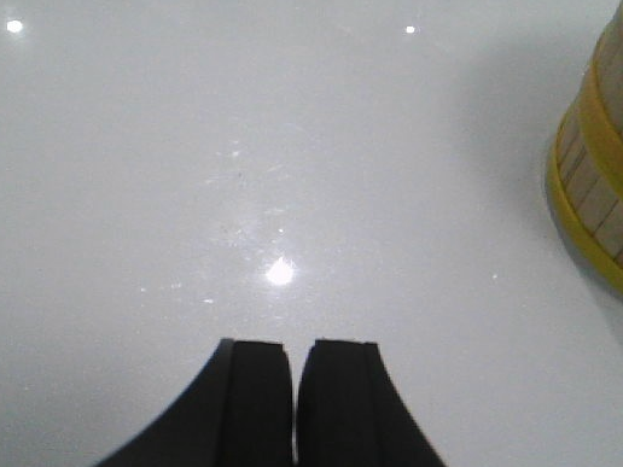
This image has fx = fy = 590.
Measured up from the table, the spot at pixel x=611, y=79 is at 8.9 cm.
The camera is 29.8 cm above the table.
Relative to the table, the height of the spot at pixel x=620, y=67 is 9.8 cm.
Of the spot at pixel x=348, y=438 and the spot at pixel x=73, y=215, the spot at pixel x=73, y=215 is lower.
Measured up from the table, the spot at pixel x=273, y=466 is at 21.5 cm.
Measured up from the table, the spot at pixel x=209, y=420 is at 21.3 cm.
